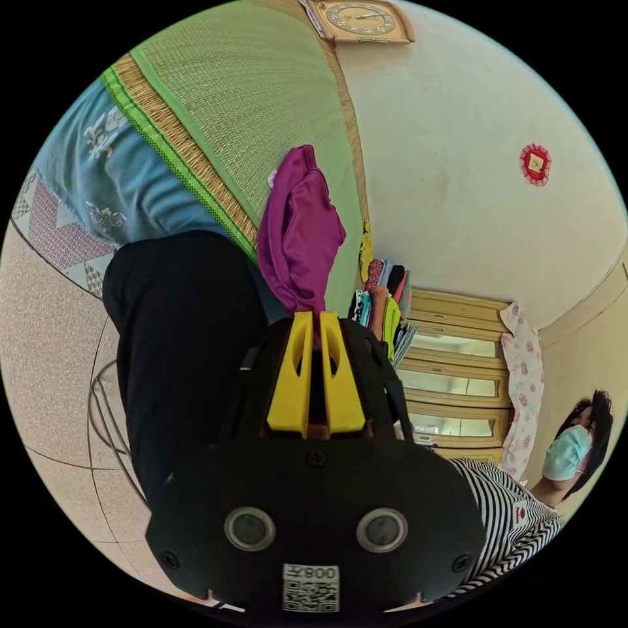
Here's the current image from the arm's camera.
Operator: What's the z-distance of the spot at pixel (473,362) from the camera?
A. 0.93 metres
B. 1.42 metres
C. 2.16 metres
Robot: B
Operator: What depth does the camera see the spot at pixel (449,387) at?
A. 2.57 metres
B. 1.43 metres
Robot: B
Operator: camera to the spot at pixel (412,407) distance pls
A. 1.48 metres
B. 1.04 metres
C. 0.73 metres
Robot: A
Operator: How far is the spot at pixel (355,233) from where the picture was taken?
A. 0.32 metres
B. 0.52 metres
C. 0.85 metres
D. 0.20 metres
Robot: C
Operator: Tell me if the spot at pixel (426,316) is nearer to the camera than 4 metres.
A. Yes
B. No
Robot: A
